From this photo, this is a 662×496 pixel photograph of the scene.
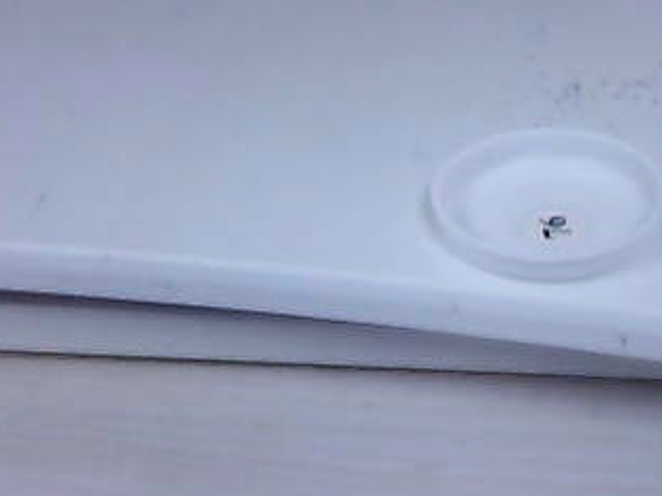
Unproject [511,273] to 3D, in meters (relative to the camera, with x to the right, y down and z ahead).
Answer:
(0.049, 0.007, 0.258)

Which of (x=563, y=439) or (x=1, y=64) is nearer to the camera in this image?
(x=563, y=439)

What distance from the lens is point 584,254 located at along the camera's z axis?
25.7 cm

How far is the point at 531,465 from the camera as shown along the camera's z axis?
0.904ft

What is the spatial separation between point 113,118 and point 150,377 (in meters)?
0.09

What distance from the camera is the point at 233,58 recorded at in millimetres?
379

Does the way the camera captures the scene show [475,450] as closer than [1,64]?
Yes

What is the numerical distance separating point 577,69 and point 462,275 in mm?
130

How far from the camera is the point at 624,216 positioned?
0.27 metres

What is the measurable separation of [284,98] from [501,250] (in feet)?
0.40

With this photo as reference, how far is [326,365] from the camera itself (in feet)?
0.99

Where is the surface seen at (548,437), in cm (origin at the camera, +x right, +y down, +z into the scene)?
(6.5, 5.7, 28.3)

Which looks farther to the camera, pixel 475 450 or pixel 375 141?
pixel 375 141

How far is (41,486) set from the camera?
0.29m

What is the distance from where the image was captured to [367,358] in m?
0.30

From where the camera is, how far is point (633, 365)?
25.7cm

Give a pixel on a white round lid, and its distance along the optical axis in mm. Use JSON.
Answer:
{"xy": [552, 203], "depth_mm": 281}

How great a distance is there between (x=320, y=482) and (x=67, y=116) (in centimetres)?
15.8
